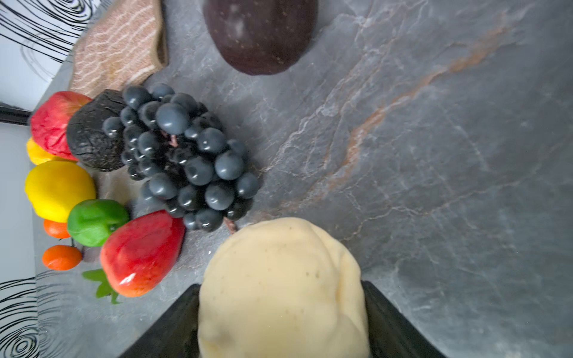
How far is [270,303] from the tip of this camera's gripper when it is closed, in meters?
0.033

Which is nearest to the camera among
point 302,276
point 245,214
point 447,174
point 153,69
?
point 302,276

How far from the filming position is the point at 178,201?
0.133m

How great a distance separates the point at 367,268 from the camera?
0.365 ft

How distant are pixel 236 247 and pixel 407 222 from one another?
0.280 feet

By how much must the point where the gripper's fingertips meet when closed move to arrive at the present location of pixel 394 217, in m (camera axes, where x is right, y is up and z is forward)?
(0.061, 0.031, 0.010)

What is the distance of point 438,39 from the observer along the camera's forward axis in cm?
9.5

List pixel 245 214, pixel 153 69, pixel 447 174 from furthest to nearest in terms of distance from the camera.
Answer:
pixel 153 69, pixel 245 214, pixel 447 174

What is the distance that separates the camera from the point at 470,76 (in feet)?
0.294

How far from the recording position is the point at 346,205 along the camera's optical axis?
0.384ft

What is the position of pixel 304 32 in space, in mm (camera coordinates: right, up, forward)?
(13, 70, 103)

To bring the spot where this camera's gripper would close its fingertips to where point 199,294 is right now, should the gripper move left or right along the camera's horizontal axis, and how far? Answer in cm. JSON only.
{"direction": "left", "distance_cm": 3.2}

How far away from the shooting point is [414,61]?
3.95 inches

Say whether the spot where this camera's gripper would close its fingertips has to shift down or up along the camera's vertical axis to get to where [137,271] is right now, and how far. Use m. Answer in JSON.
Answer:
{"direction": "down", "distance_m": 0.021}

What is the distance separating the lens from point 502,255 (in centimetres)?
8.5

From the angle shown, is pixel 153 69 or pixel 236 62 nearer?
pixel 236 62

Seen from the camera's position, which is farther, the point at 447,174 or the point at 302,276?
the point at 447,174

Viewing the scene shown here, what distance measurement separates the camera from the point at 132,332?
0.244 m

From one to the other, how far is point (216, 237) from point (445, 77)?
0.590ft

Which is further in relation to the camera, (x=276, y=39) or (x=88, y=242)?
(x=88, y=242)

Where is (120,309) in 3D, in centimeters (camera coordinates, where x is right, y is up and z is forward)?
(-20.9, -16.2, 26.0)

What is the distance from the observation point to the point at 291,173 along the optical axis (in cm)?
13.5

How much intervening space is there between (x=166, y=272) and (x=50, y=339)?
1.640 feet

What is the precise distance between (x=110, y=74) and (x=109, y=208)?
0.157m

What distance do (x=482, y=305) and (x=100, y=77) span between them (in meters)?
0.419

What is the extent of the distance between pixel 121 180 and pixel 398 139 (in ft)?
1.017

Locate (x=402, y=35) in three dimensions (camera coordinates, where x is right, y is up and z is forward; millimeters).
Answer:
(63, 68, 103)
